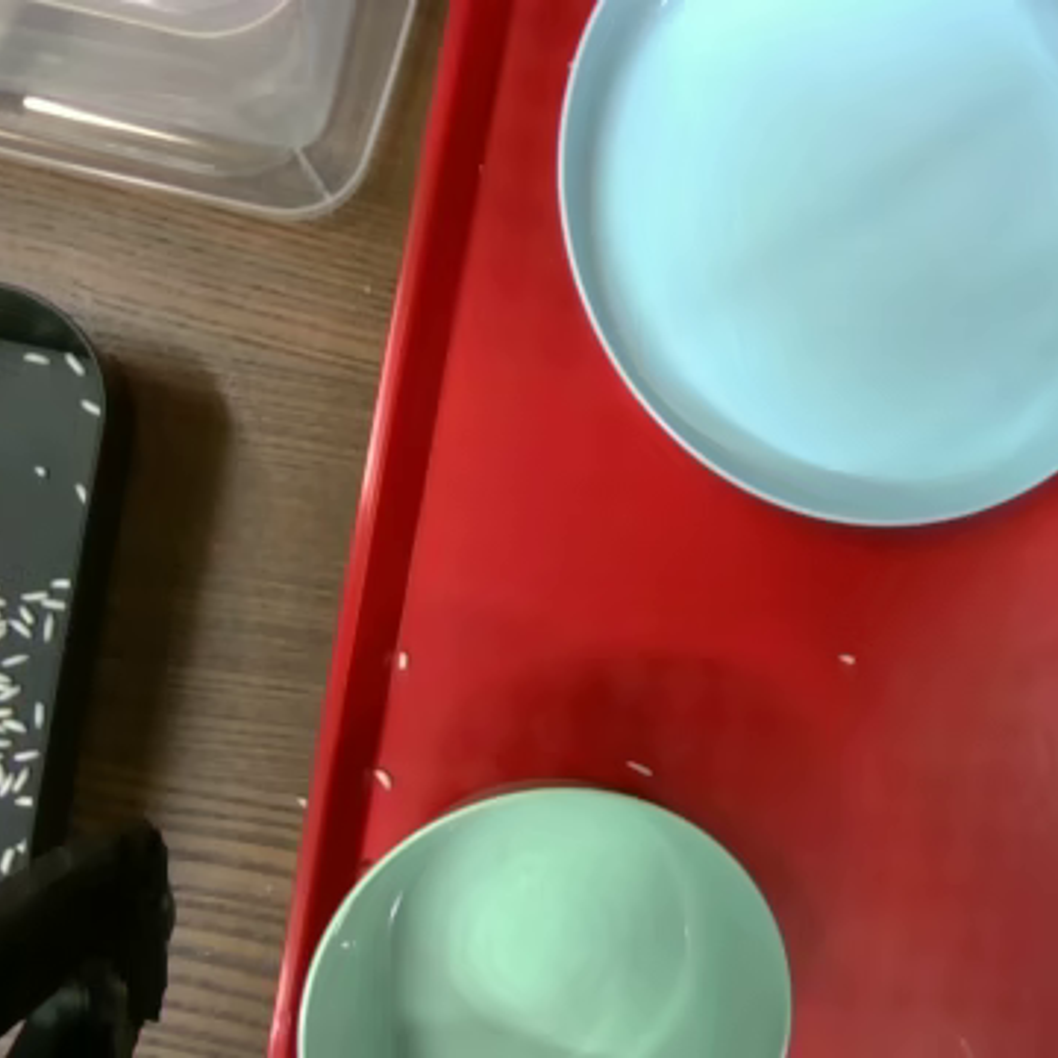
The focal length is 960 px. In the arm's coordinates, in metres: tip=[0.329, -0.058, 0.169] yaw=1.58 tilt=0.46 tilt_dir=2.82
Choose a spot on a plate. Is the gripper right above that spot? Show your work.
Plate: pixel (877, 177)
Spot straight below the gripper: (536, 636)
Error right in the picture ≈ 0.097 m
Error up in the picture ≈ 0.134 m
Picture right, in the arm's axes = (cos(yaw), sin(yaw)) = (cos(1.58), sin(1.58)) = (-0.009, 1.000)
Picture up, in the arm's axes = (-sin(yaw), cos(yaw)) = (-1.000, -0.009)
Move = error right × picture right + error up × picture up = 0.097 × (-0.009, 1.000) + 0.134 × (-1.000, -0.009) = (-0.135, 0.096) m
Target = tip + move = (0.329, -0.058) + (-0.135, 0.096) = (0.194, 0.038) m
Length of the move = √((-0.135)² + 0.096²) = 0.166 m
Lined up (within 0.02 m)? 0.166 ≥ 0.02, so no
